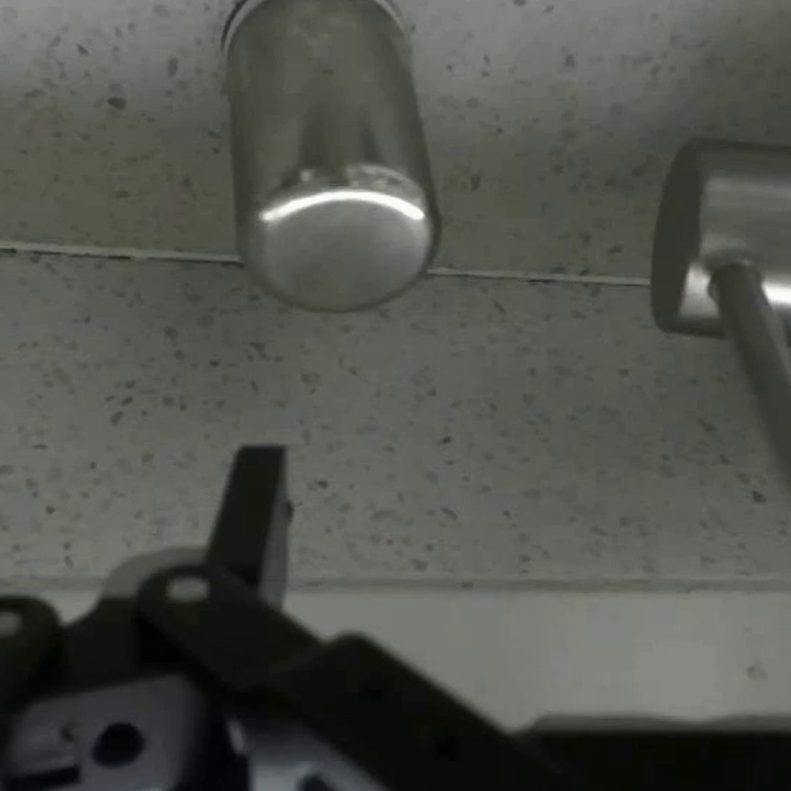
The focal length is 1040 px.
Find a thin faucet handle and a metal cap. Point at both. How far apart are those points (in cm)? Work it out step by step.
Thin faucet handle: pixel (783, 399), depth ≈ 18.8 cm
Metal cap: pixel (332, 148), depth ≈ 20.7 cm
Difference across the image ≈ 9.6 cm
Depth difference = 20.7 - 18.8 = 1.9 cm
Distance = √(difference across the image² + depth difference²) = √(9.6² + 1.9²) = 9.8 cm
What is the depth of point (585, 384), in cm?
29.1
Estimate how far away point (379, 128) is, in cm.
21.3
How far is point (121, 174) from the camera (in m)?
0.276
